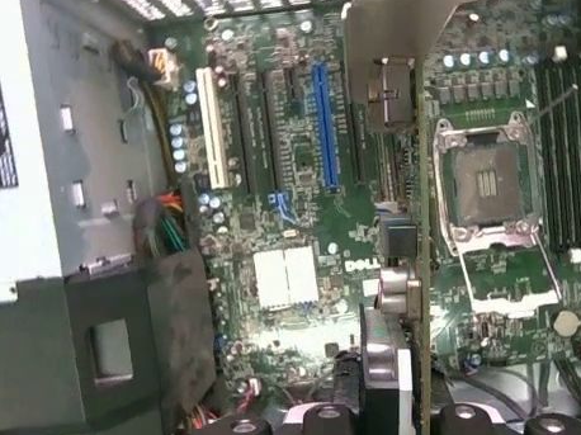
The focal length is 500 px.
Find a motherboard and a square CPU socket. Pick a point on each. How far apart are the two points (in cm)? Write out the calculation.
Motherboard: at (292, 184), depth ≈ 37.4 cm
Square CPU socket: at (489, 199), depth ≈ 37.6 cm
Difference in the image plane ≈ 14.8 cm
Depth difference = 37.6 − 37.4 = 0.2 cm
Distance = √(difference in the image plane² + depth difference²) = √(14.8² + 0.2²) = 14.8 cm
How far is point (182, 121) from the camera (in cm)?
36.8
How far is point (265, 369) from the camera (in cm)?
38.5
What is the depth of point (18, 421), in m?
0.233
